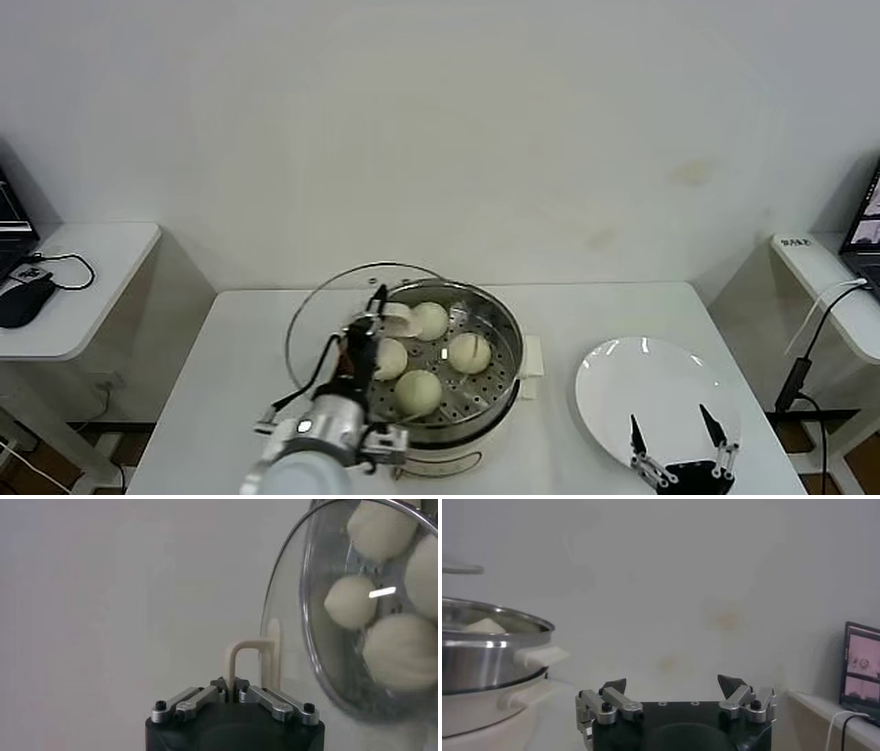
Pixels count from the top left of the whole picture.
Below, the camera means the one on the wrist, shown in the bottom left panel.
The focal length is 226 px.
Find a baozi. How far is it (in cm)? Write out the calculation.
Position in the image: (350, 602)
Opposite edges: (335, 582), (370, 617)
Apparent span = √((370 − 335)² + (617 − 582)²) = 49 px
Real span ≈ 6.4 cm
Distance = focal length × real span ÷ apparent span = 226 × 6.4 ÷ 49 = 29.5 cm
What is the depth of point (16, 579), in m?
0.566
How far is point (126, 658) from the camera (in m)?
0.555
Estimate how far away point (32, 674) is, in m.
0.549
